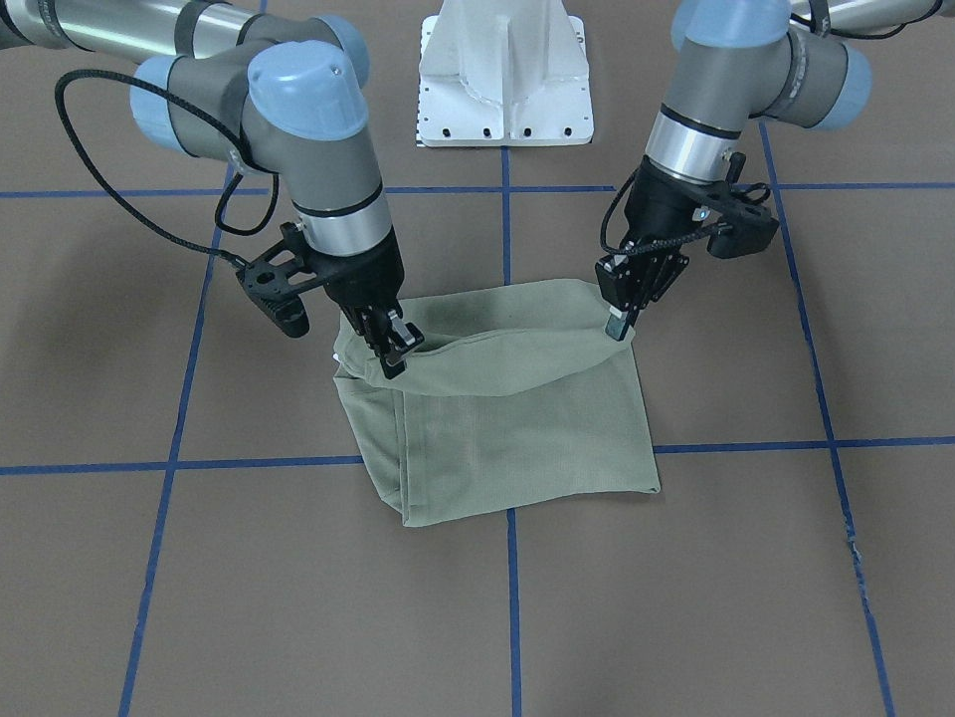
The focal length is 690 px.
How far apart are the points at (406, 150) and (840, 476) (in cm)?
75.0
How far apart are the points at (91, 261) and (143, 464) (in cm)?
30.8
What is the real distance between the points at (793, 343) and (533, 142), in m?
0.475
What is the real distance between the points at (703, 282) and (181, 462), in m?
0.701
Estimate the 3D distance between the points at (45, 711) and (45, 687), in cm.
2.3
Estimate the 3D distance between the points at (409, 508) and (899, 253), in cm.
76.1
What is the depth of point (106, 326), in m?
0.879
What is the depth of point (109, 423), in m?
0.824
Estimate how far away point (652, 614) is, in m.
0.764
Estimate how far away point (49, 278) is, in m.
0.908
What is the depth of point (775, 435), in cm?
85.8
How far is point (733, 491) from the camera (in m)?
0.828
